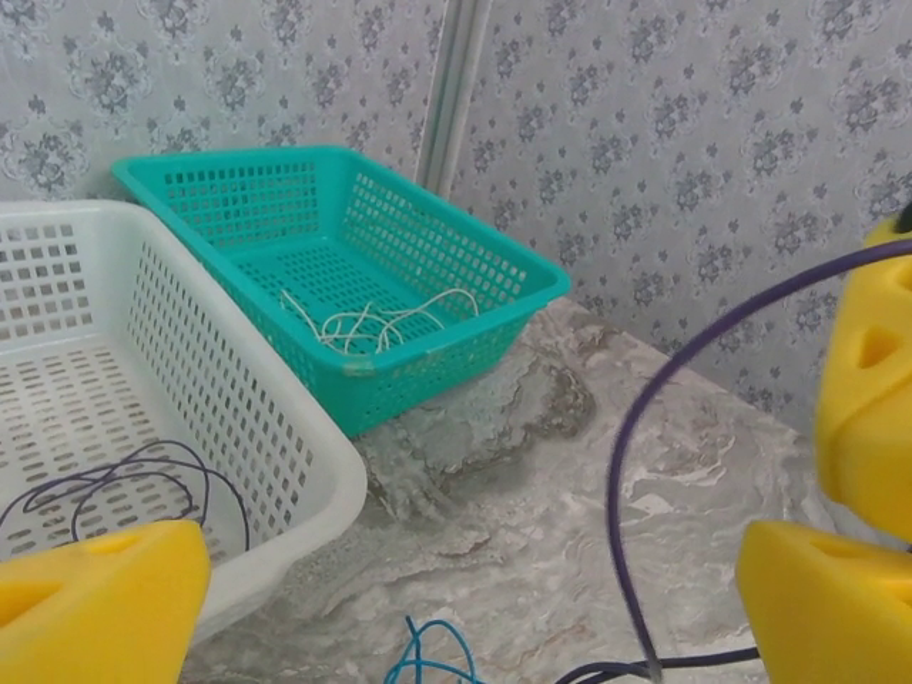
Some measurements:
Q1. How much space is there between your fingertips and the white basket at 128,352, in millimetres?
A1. 424 millimetres

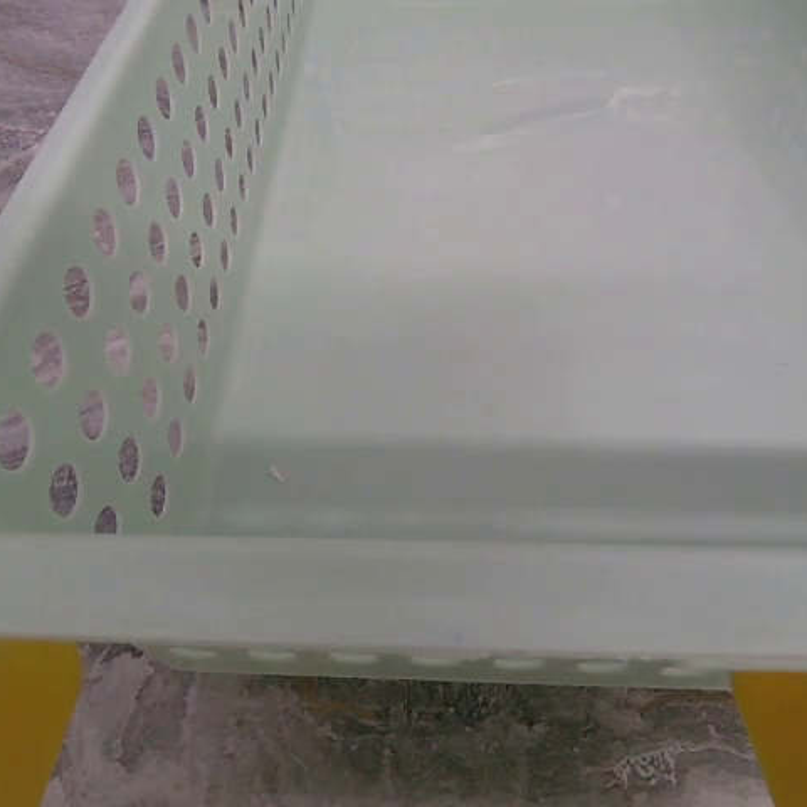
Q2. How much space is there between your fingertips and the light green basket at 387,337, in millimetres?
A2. 110 millimetres

